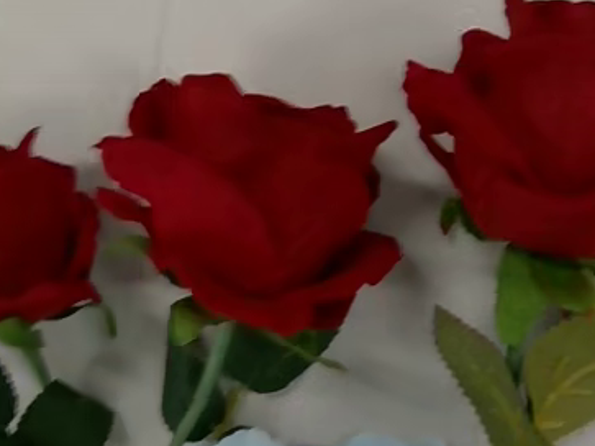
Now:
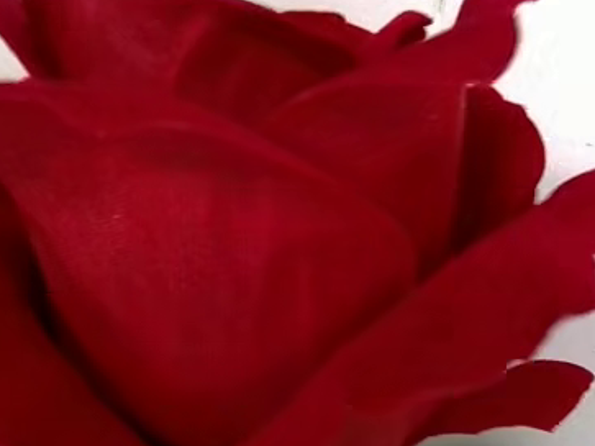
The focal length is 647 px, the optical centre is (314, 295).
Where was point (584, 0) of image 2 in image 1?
out of view
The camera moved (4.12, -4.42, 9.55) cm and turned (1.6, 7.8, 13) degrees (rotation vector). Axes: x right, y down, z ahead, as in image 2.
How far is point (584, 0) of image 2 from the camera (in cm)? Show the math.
Match in image 1: out of view, so can't triangulate
Depth by eye ≈ 10.3 cm
